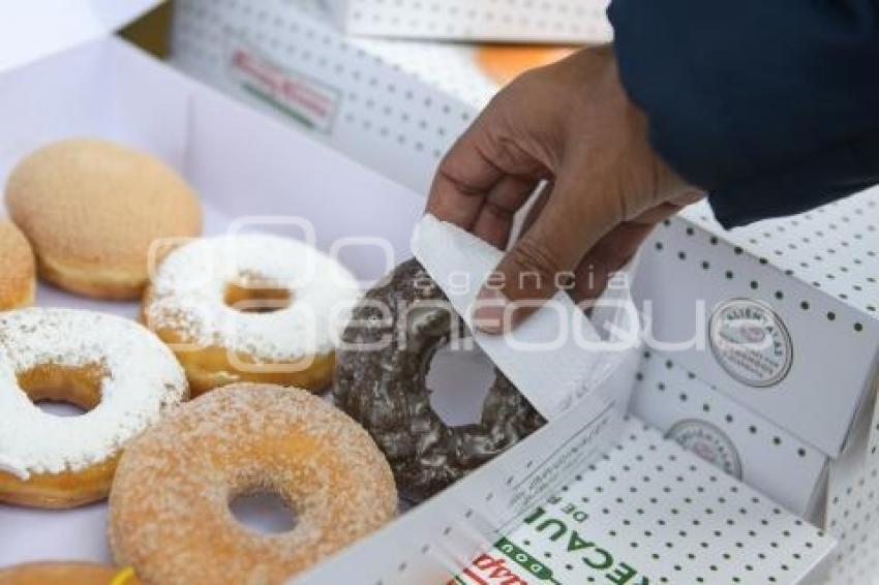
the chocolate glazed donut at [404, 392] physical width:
78 mm
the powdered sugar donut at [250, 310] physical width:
83 mm
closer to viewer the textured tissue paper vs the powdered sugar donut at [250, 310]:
the textured tissue paper
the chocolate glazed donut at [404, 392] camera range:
700 mm
